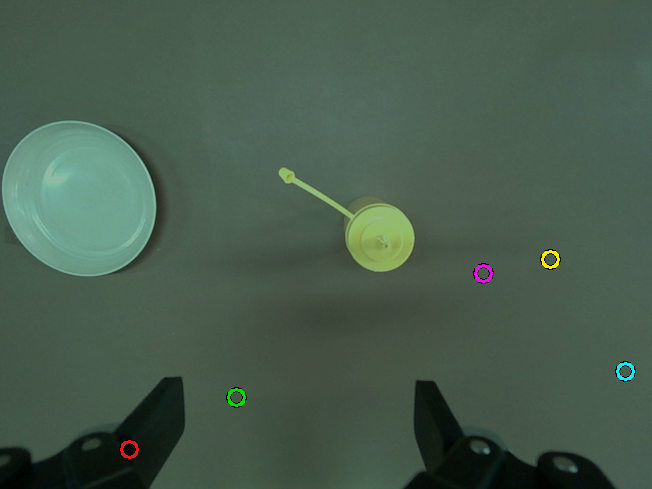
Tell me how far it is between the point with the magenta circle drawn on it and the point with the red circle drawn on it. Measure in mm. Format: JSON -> {"estimate_mm": 497}
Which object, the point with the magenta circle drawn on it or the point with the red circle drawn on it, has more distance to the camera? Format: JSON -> {"estimate": "point with the magenta circle drawn on it"}
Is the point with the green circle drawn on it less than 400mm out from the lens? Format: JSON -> {"estimate": false}
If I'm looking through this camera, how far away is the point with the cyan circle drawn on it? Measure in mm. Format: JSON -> {"estimate_mm": 552}
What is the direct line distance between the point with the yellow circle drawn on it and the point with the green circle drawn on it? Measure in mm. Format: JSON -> {"estimate_mm": 479}
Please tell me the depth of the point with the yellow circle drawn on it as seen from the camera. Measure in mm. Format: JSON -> {"estimate_mm": 526}
